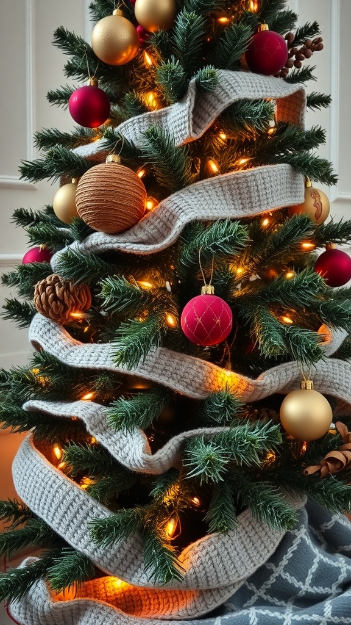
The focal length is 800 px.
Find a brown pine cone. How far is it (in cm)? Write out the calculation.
Position in the image: (60, 298)
Opposite edges: (34, 295), (91, 303)
Apparent size = sqrt((91 - 34)^2 + (303 - 295)^2) = 58 px
Physical size: about 8.1 cm
Distance = focal length * physical size / apparent size = 800 * 8.1 / 58 = 111.7 cm
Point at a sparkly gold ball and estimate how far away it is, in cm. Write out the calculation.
Position in the image: (306, 414)
Opposite edges: (286, 396), (325, 433)
Apparent size = sqrt((325 - 286)^2 + (433 - 396)^2) = 54 px
Physical size: about 7.2 cm
Distance = focal length * physical size / apparent size = 800 * 7.2 / 54 = 106.7 cm
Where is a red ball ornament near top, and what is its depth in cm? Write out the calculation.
Position in the image: (206, 318)
Opposite edges: (204, 345), (209, 286)
Apparent size = sqrt((209 - 204)^2 + (345 - 286)^2) = 59 px
Physical size: about 7.5 cm
Distance = focal length * physical size / apparent size = 800 * 7.5 / 59 = 101.7 cm
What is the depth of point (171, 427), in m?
1.193
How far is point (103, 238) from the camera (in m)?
1.133
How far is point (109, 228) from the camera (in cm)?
110.9
